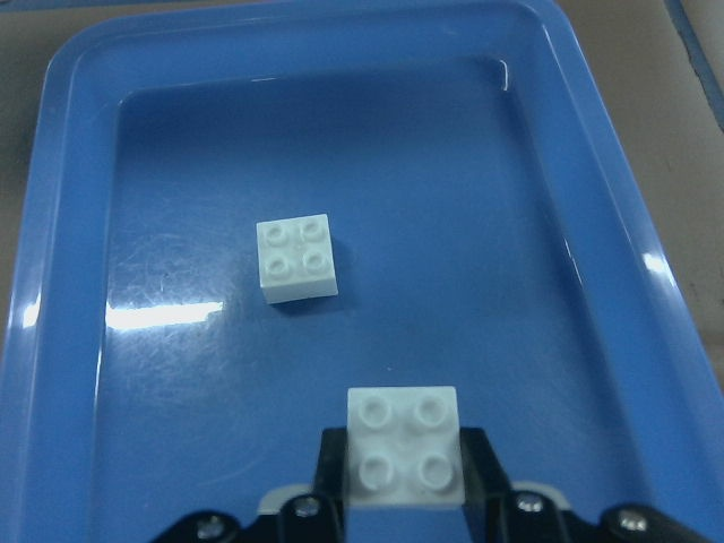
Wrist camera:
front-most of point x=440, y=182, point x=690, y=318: Point x=690, y=318
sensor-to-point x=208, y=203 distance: 262 millimeters
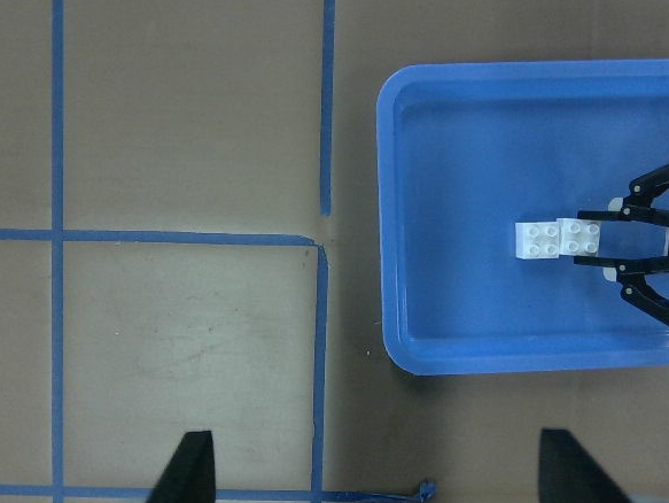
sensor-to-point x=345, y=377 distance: 496 millimeters
